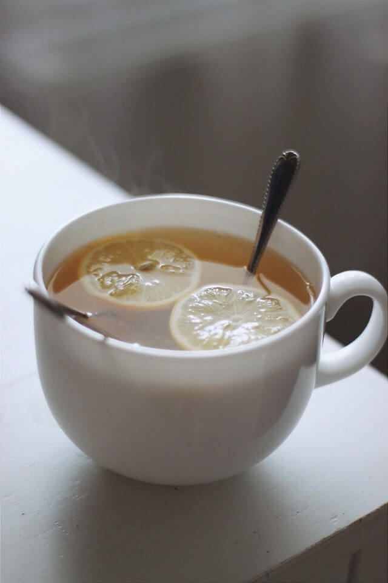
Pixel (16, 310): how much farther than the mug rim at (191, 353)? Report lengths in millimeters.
About 148 mm.
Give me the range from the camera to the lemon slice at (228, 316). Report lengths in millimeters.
About 434 mm.
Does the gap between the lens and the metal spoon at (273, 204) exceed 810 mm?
No.
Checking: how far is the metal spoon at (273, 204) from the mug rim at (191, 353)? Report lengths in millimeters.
About 93 mm.
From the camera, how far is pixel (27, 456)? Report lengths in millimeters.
About 455 mm.
